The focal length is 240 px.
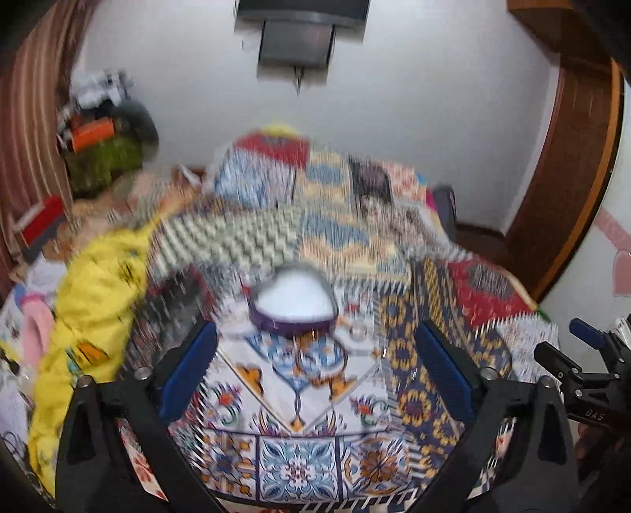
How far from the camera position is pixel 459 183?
62.55 inches

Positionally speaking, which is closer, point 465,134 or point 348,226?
point 348,226

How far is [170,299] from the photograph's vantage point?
26.5 centimetres

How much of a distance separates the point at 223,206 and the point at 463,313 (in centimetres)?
53.2

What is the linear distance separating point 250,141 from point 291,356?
0.674 metres

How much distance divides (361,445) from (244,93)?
62.75 inches

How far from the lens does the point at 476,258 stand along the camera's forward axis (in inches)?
17.27

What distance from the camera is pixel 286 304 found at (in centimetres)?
26.7

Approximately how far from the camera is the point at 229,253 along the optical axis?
12.55 inches

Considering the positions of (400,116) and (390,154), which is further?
(390,154)

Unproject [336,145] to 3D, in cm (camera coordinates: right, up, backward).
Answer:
(12.4, 69.4, -143.1)

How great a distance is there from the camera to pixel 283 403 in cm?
18.5

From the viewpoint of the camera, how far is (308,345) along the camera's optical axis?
251 millimetres

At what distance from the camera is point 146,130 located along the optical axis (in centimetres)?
113.0

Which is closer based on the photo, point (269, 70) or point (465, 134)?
point (269, 70)

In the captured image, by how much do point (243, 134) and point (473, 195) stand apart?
1792 millimetres

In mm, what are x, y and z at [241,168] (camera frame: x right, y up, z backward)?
(-204, 234, -611)
